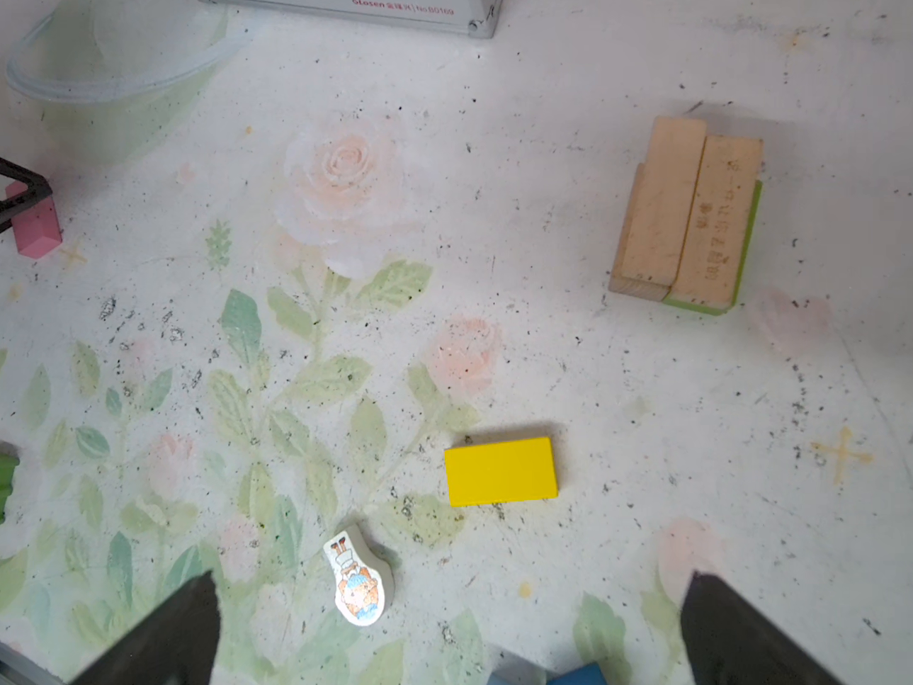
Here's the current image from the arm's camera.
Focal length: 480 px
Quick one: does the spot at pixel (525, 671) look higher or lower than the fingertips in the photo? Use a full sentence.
In the photo, the spot at pixel (525, 671) appears lower than the fingertips.
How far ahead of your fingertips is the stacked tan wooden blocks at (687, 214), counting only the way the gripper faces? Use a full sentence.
Counting only the direction the gripper points, the stacked tan wooden blocks at (687, 214) are ahead of the jaw tips by 16.3 centimeters.
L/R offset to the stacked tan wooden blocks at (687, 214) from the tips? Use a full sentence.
The left/right displacement of the stacked tan wooden blocks at (687, 214) relative to the tool tip is 11.5 centimeters right.
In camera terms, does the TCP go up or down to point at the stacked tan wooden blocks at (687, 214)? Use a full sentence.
As shown by the wrist cam, the gripper reaches the stacked tan wooden blocks at (687, 214) in aim by moving up.
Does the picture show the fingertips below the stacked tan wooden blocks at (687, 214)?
Yes.
